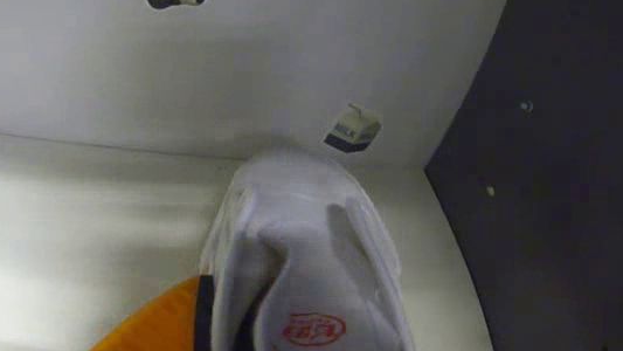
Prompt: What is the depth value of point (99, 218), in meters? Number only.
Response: 0.199

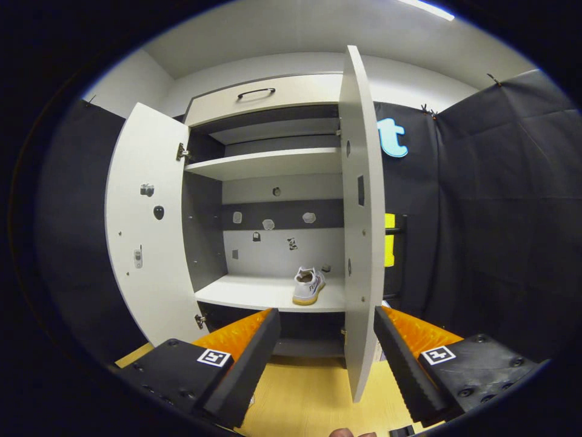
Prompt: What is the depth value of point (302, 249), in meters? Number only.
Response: 0.747

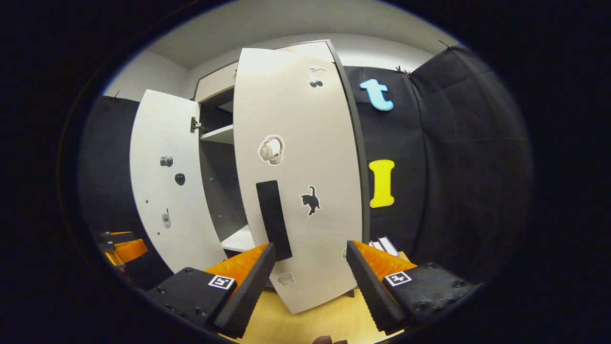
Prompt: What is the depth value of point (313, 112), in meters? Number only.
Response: 0.305

